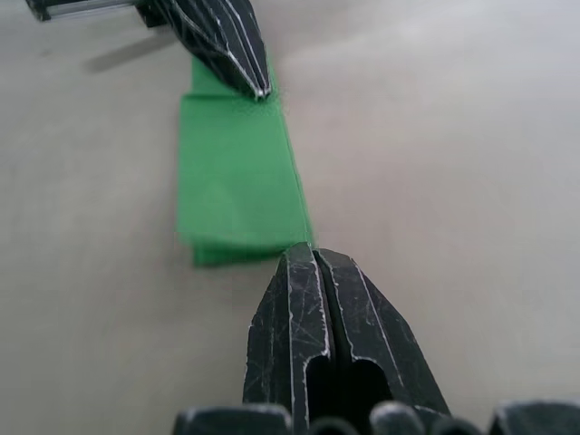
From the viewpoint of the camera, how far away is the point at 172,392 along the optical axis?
8.0 cm

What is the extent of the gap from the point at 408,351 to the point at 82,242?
9.9 cm

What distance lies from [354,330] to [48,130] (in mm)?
140

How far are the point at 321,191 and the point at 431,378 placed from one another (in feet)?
0.23

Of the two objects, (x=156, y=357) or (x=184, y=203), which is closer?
(x=156, y=357)

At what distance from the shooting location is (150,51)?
16.6 centimetres

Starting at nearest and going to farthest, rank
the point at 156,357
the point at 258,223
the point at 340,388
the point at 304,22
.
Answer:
1. the point at 340,388
2. the point at 156,357
3. the point at 258,223
4. the point at 304,22

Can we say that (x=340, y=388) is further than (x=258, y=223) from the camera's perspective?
No

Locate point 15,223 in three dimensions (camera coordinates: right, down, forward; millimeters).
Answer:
(-89, 3, 114)

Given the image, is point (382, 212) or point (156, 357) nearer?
point (156, 357)

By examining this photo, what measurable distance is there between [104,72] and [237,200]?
0.10 meters

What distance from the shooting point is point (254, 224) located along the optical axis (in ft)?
0.35

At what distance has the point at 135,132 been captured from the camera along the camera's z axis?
135 millimetres

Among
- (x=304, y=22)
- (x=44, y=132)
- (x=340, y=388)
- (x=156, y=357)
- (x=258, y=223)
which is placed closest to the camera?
(x=340, y=388)

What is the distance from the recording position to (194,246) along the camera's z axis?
0.11 m

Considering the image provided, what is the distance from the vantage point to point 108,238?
11.0cm

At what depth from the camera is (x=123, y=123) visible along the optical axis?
138mm

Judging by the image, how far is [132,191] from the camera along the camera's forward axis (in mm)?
119

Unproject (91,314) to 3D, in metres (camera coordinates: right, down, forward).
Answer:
(-0.054, 0.027, 0.096)

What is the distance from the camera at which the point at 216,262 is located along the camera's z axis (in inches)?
4.09

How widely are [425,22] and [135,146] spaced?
0.512 ft

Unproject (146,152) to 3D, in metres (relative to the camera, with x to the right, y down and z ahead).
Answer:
(-0.052, -0.023, 0.129)

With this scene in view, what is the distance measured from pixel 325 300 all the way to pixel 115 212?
80 millimetres
